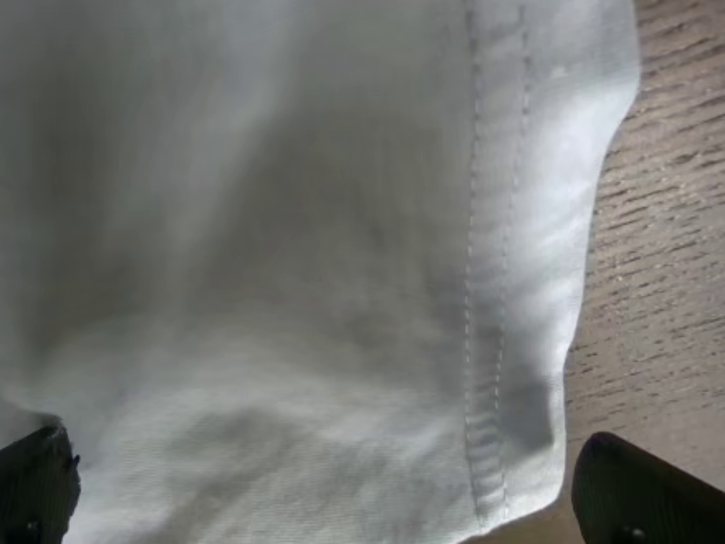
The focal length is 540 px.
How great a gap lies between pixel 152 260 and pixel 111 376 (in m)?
0.03

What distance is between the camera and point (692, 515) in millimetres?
70

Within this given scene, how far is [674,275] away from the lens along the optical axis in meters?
0.10

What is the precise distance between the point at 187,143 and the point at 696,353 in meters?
0.10

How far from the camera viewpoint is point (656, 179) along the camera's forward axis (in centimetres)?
8.5

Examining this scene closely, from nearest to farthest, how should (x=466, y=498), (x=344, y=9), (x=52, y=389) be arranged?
1. (x=344, y=9)
2. (x=52, y=389)
3. (x=466, y=498)

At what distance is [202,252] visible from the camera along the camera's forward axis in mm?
80

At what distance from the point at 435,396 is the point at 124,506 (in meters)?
0.07

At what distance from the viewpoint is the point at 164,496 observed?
10.8 centimetres

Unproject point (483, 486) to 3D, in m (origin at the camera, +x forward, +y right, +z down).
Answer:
(0.115, 0.025, 0.045)

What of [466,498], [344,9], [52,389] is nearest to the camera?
[344,9]

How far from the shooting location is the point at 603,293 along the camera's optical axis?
97mm

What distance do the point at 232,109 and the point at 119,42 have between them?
1.6 centimetres

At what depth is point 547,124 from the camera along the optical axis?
2.98 inches

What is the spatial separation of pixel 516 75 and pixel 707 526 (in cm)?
6.1

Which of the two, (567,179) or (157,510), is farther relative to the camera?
(157,510)

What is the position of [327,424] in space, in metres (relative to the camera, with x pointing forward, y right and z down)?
(0.103, -0.007, 0.029)

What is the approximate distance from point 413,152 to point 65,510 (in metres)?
0.08

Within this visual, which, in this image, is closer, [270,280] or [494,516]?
[270,280]

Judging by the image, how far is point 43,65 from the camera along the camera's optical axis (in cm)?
6.4

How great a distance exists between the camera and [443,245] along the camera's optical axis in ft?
0.27

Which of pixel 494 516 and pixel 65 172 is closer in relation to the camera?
pixel 65 172

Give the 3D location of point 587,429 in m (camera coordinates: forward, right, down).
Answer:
(0.118, 0.047, 0.033)
